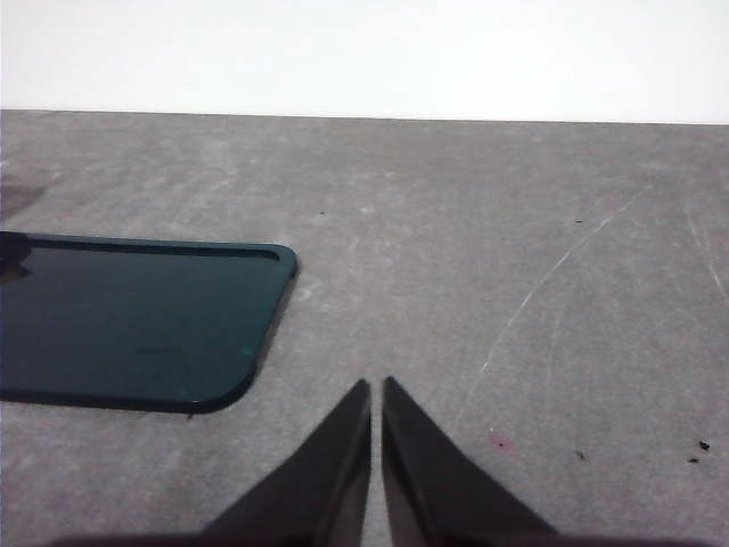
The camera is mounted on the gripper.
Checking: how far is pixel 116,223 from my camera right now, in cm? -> Approx. 44.5 centimeters.
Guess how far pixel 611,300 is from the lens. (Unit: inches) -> Approx. 13.7 inches.
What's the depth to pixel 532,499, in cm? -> Approx. 22.6 centimeters.
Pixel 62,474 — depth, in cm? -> Approx. 23.8 centimeters.
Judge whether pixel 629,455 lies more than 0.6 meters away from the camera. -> No.
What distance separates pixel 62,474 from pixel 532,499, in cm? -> Approx. 21.4 centimeters.
